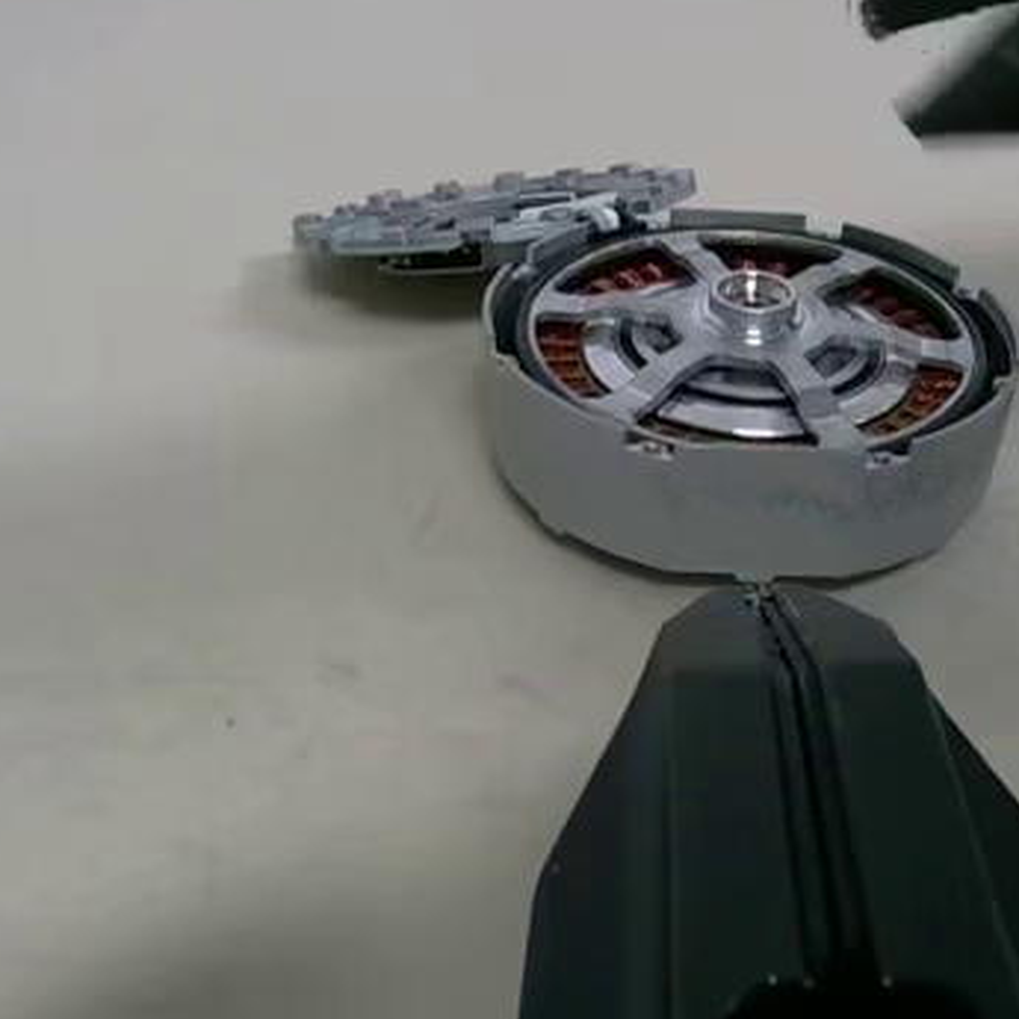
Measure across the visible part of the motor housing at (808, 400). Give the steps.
Physical span ≈ 8.4 cm
Edges: (484, 379), (1009, 413)
Span in the image = √((1009 − 484)² + (413 − 379)²) = 526 px
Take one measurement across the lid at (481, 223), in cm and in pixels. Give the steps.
Physical span ≈ 8.8 cm
Edges: (305, 250), (696, 192)
Span in the image = √((696 − 305)² + (250 − 192)²) = 395 px
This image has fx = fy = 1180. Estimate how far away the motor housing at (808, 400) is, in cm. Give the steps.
Distance = focal length × physical span / span in the image = 1180 × 8.4 / 526 = 18.8 cm
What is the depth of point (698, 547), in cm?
18.0
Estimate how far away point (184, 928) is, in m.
0.131
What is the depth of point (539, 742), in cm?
15.8
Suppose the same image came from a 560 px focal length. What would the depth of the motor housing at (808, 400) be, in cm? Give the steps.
Distance = focal length × physical span / span in the image = 560 × 8.4 / 526 = 8.9 cm
